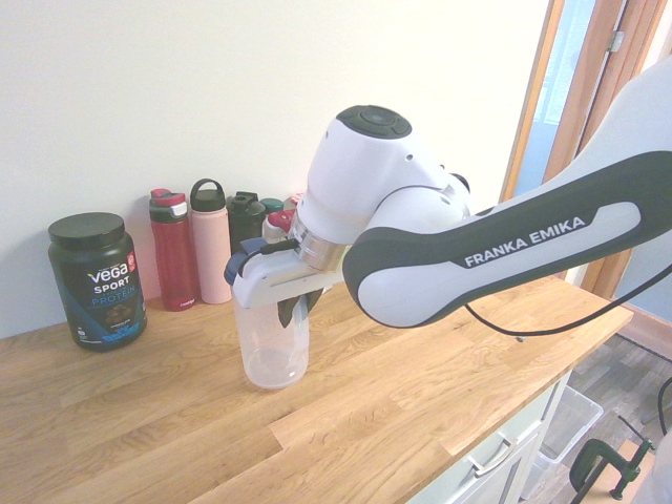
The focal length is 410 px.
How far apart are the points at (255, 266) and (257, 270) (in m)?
0.006
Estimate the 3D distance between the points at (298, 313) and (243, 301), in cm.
13.5
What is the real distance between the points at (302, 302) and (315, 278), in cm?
7.6
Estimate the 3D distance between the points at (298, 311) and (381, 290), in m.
0.28
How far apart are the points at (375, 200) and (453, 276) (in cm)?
12.0
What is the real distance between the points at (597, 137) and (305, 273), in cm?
32.6
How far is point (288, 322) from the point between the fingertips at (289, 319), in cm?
1.9
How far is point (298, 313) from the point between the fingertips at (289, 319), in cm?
2.7
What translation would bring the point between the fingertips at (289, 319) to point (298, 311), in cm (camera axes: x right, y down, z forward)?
1.6, -1.5, -1.9
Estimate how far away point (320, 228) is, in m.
0.43
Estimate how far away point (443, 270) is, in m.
0.32
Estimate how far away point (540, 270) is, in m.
0.30
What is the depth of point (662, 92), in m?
0.27
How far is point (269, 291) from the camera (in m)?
0.49
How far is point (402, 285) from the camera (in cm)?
32.7
